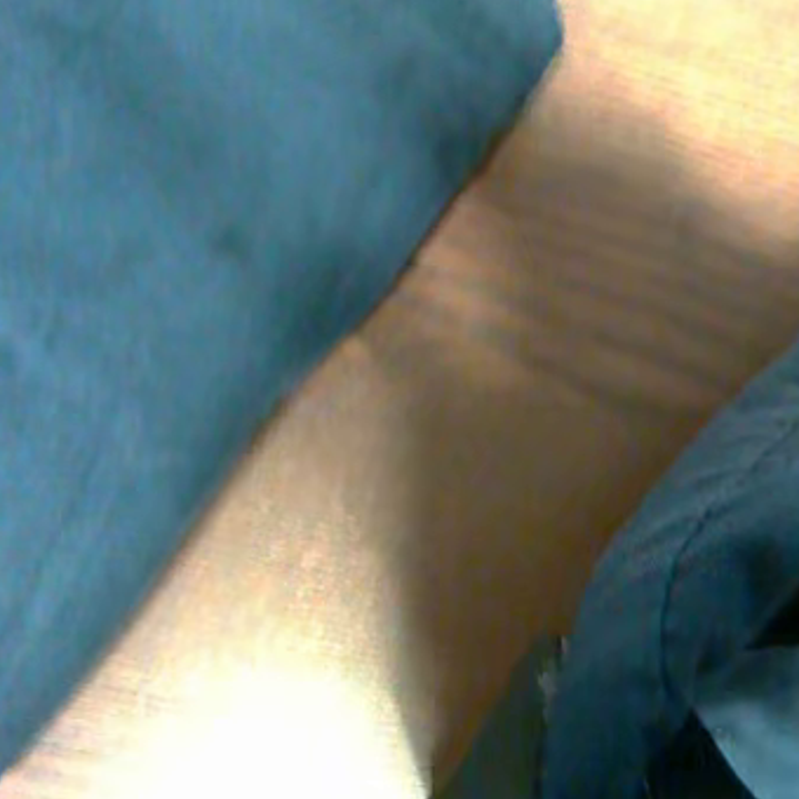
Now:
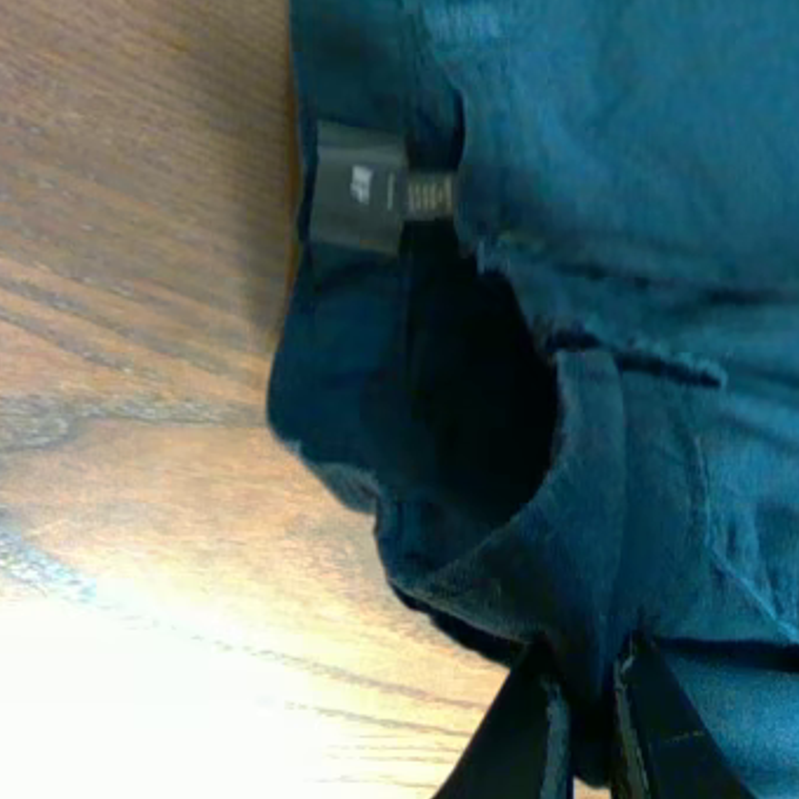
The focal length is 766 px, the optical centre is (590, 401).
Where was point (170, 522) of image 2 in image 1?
out of view
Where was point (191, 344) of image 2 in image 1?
out of view
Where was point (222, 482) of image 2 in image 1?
out of view
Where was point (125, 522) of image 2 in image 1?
out of view
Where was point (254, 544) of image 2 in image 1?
out of view
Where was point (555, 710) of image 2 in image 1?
on the gripper
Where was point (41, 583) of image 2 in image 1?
out of view
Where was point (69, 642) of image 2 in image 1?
out of view
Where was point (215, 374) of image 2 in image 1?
out of view
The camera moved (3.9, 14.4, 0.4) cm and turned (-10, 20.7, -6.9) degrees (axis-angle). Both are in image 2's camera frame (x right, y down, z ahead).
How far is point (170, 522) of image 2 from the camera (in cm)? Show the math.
In image 1: out of view, so can't triangulate
Estimated depth ~ 22.0 cm
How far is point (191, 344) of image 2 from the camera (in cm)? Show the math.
In image 1: out of view, so can't triangulate
Estimated depth ~ 22.5 cm
